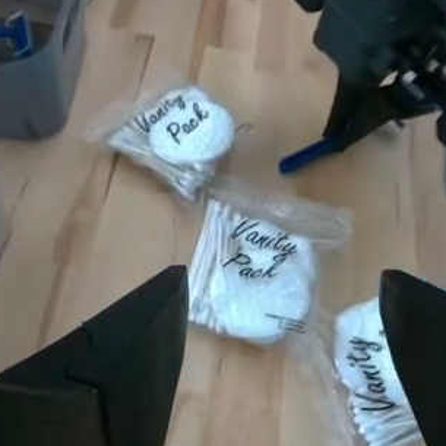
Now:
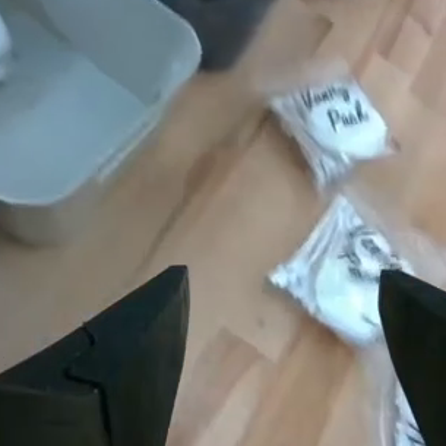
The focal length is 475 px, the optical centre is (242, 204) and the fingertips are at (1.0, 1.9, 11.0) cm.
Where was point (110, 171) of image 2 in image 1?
out of view
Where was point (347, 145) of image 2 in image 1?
[196, 152]
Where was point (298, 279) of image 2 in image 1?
[195, 304]
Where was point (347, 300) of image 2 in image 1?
[246, 305]
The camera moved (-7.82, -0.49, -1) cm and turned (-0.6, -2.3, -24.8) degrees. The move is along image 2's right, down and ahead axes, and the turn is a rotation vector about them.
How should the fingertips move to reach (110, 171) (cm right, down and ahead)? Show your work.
Same point in image 1: out of view, so can't triangulate
Depth ~ 24.4 cm
Right of the camera = (x - centre x) * depth / focal length = (110 - 242) * 24.4 / 475 = -6.8 cm
Down from the camera = (y - centre y) * depth / focal length = (171 - 204) * 24.4 / 475 = -1.7 cm
From the fingertips = (right, down, depth) - fingertips = (-6.8, -1.7, 24.4) - (1.0, 1.9, 11.0) = (-7.8, -3.6, 13.4) cm
Would closing now pinch that exact spot? no
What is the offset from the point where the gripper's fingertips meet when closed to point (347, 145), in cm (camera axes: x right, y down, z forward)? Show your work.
Same point in image 1: (196, 152)
Lens distortion: small
With the camera's turn undone = (196, 152) rotated by (0.6, 2.3, 24.8) degrees = (242, 137)
Disparity in x = 242 - 347 = -105 px
Pixels from centre = 242 - 242 = 0 px
Depth = (focal length * move right - pixels from centre * move ahead) / disparity = (475 * (-7.82) - 0 * (-1)) / (-105) = (-3714.5 - 0) / (-105) = -3714.5 / (-105) = 35.4 cm
Right of the camera = (x - centre x) * depth / focal length = (347 - 242) * 35.4 / 475 = 7.8 cm
Down from the camera = (y - centre y) * depth / focal length = (145 - 204) * 35.4 / 475 = -4.4 cm
From the fingertips = (right, down, depth) - fingertips = (7.8, -4.4, 35.4) - (1.0, 1.9, 11.0) = (6.8, -6.3, 24.4) cm
Would closing now pinch that exact spot? no
